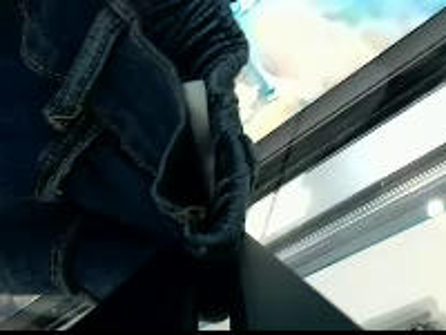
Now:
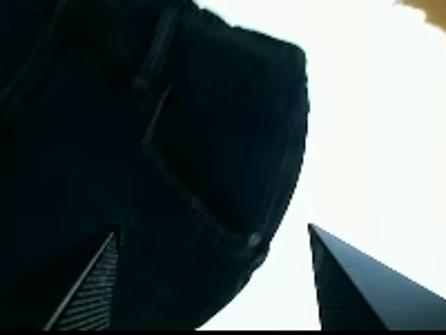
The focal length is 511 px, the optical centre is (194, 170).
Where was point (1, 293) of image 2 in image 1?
on the gripper
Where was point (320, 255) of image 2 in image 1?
on the gripper
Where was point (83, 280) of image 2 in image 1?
on the gripper
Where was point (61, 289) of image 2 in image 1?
on the gripper
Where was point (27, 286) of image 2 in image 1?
on the gripper
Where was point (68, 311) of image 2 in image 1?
on the gripper
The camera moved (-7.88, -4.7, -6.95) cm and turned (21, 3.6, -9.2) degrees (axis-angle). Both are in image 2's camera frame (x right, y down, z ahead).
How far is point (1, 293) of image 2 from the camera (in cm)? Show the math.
In image 1: it moves with the camera, so can't triangulate
Depth ≈ 11.5 cm
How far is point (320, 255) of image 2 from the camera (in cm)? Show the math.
In image 1: it moves with the camera, so can't triangulate
Depth ≈ 15.2 cm
